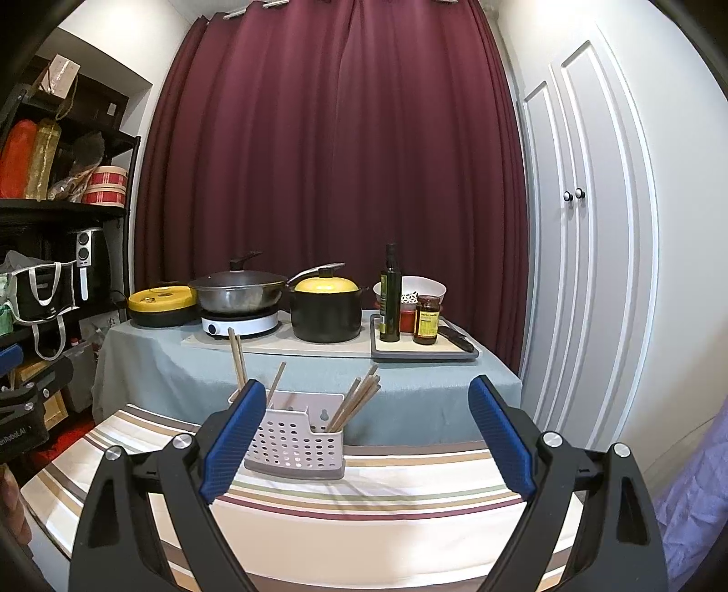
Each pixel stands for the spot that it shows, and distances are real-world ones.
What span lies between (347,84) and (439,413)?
1.270 meters

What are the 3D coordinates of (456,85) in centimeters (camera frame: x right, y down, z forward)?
(39.5, -98.9, 90.0)

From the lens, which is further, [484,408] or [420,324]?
[420,324]

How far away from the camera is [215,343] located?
724 mm

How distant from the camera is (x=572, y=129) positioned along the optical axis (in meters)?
0.624

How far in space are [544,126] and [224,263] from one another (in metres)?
1.493

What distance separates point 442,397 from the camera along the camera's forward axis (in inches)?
24.40

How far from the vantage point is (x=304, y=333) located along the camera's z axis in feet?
2.592

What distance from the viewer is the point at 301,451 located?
1.326 ft

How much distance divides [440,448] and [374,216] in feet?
2.843

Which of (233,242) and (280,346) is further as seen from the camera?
(233,242)

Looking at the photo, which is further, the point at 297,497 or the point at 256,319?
the point at 256,319

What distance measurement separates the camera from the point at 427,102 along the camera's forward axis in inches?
36.37

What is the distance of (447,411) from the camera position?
2.049 ft

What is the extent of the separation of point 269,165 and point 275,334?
2.359 ft

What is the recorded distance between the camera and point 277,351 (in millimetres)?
724

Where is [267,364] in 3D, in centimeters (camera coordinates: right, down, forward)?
(-25.9, 14.8, 68.0)
